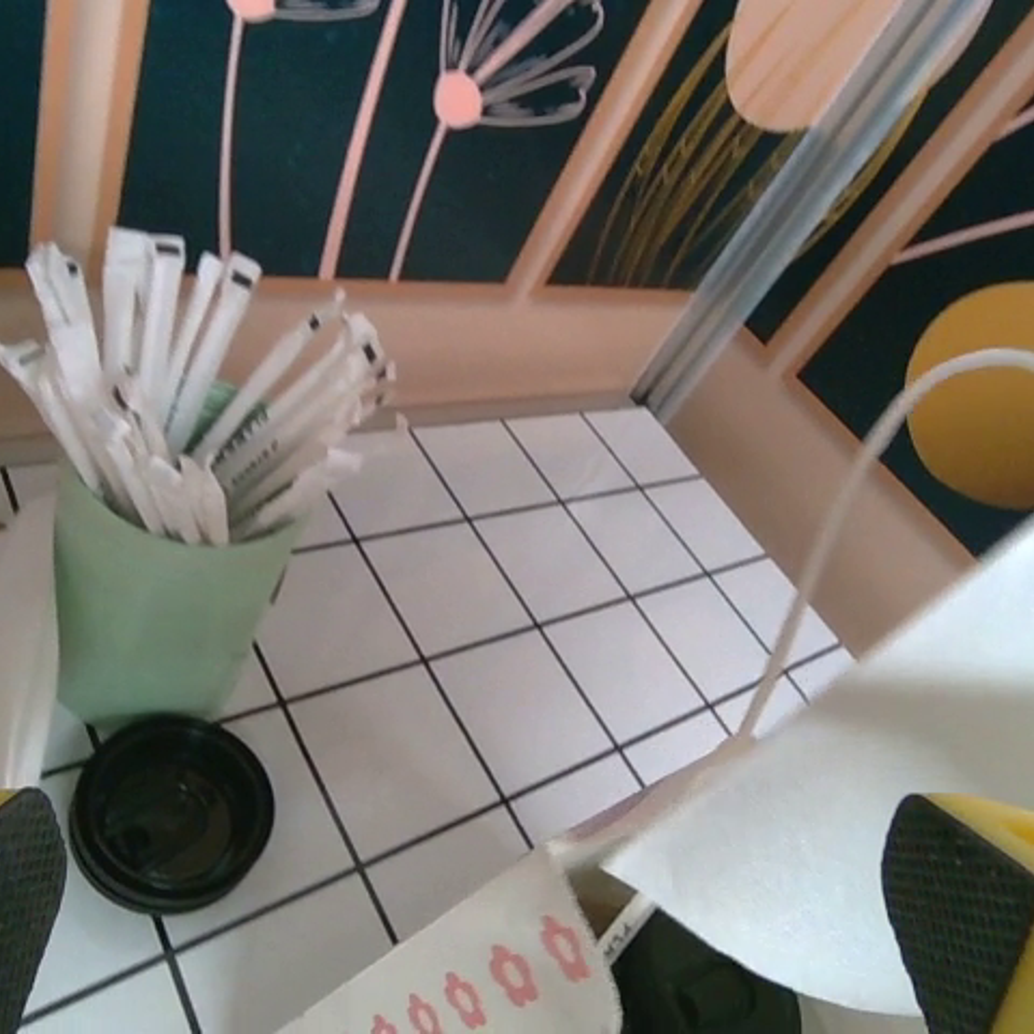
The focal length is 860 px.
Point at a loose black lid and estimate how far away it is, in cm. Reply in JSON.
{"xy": [173, 808], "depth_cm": 40.1}
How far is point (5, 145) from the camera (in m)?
0.409
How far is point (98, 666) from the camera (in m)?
0.387
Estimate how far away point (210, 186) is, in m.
0.482
